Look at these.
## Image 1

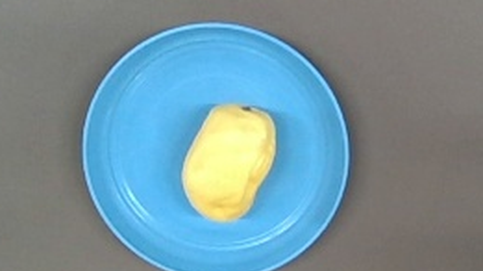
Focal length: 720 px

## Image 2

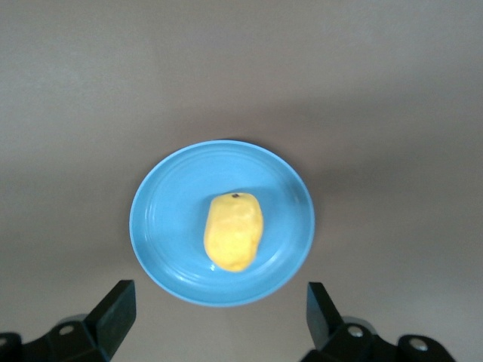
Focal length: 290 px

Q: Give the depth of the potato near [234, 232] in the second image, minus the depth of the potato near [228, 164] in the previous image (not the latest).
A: -221mm
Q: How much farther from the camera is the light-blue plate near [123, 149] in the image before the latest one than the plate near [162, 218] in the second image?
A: 226mm
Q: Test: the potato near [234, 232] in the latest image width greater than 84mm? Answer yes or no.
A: no
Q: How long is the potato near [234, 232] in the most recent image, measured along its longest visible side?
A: 84mm
